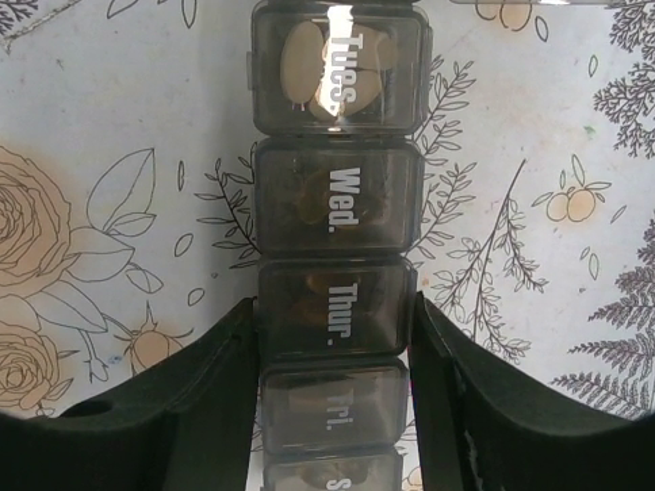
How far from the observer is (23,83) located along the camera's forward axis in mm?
126

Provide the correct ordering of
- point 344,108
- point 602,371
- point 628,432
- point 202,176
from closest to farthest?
point 628,432
point 344,108
point 202,176
point 602,371

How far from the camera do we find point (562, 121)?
0.150m

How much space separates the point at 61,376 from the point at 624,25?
0.186 m

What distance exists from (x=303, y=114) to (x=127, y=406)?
0.229 ft

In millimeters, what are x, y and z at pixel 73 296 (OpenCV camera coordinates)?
(-68, 14, 144)

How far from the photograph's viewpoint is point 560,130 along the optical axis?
0.151m

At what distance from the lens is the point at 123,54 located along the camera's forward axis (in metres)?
0.127

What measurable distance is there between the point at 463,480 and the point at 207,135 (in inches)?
3.89

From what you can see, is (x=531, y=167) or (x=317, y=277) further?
(x=531, y=167)

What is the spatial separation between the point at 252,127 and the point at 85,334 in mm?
73

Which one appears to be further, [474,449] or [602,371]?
[602,371]

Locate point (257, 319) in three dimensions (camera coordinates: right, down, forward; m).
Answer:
(-0.017, 0.018, 0.130)

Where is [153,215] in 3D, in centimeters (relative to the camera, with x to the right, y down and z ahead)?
(-4.6, -0.8, 14.0)

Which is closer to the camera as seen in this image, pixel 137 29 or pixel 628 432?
pixel 628 432

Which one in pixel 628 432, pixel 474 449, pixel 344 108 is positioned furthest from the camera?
pixel 344 108

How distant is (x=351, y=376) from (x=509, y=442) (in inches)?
3.12

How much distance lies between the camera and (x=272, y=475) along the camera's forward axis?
0.475 ft

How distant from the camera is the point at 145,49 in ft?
0.419

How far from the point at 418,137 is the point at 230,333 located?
73 mm

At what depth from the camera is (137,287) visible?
14.6 centimetres

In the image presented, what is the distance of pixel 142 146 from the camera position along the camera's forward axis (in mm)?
135

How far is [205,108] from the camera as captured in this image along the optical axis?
134mm
